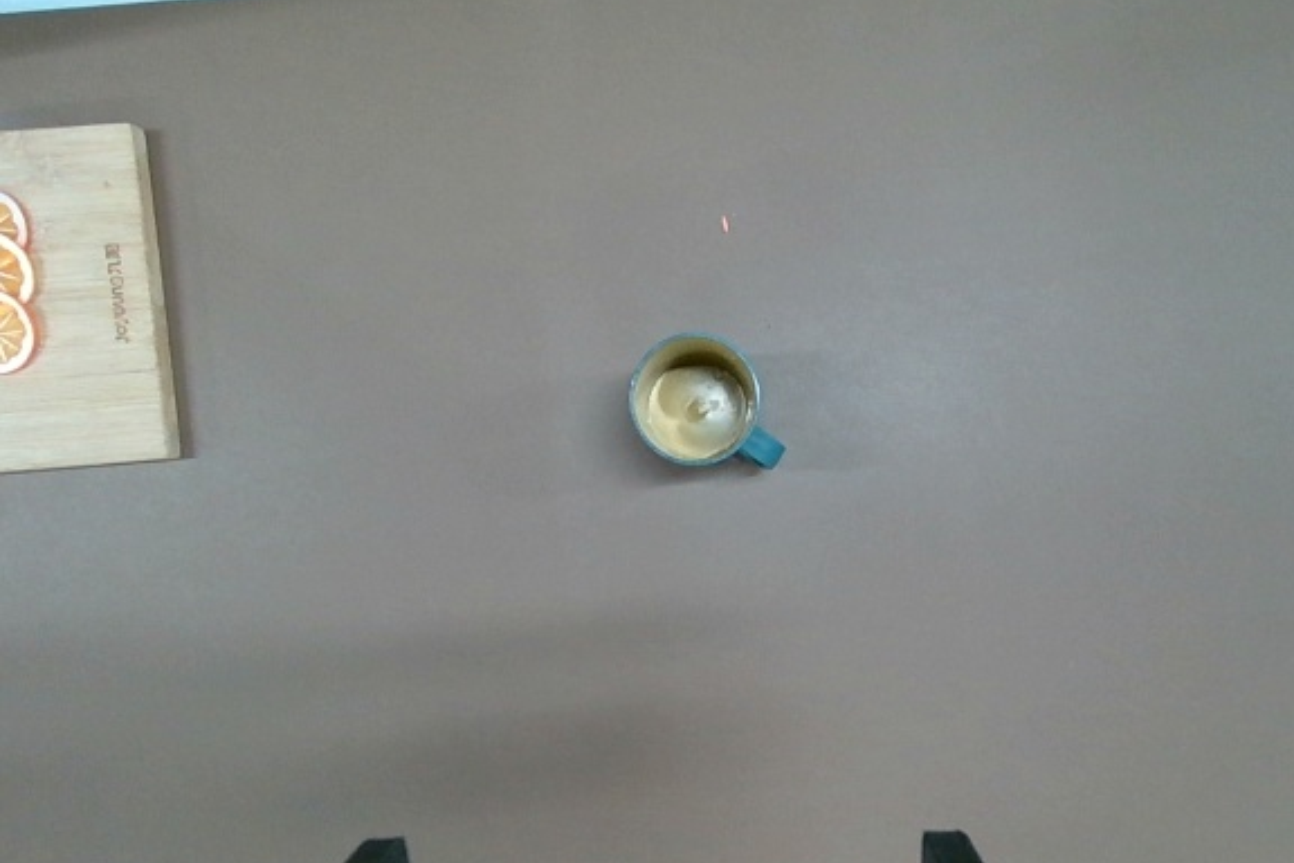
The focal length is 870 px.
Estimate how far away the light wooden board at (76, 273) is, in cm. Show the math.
Actual size ≈ 24.1 cm
Edges: (66, 129), (90, 463)
Apparent size = √((90 - 66)² + (463 - 129)²) = 335 px
Depth = focal length × actual size / apparent size = 870 × 24.1 / 335 = 62.6 cm
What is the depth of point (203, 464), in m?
0.643
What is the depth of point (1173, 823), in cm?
64.3
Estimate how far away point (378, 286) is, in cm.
63.7
